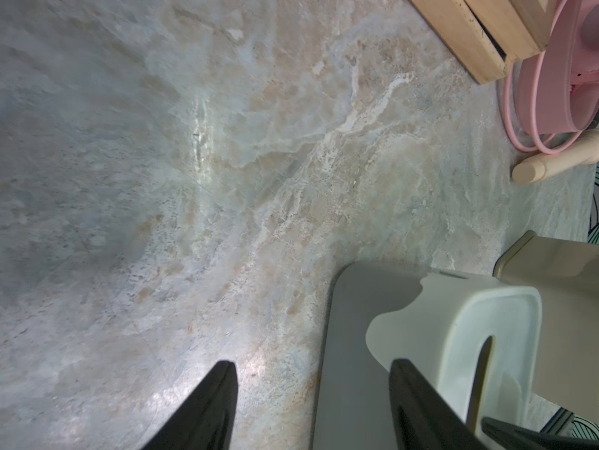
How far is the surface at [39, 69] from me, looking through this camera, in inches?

The surface at [39, 69] sits about 4.3 in away.

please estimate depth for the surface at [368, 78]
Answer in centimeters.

I'd estimate 18.6 cm.

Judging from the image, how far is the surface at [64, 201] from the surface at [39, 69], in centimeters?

Approximately 5.0 cm.

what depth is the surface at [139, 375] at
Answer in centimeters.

It's roughly 13.2 cm from the lens.

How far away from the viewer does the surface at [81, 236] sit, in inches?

It's roughly 4.6 in from the lens.

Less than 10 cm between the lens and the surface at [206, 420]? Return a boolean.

True

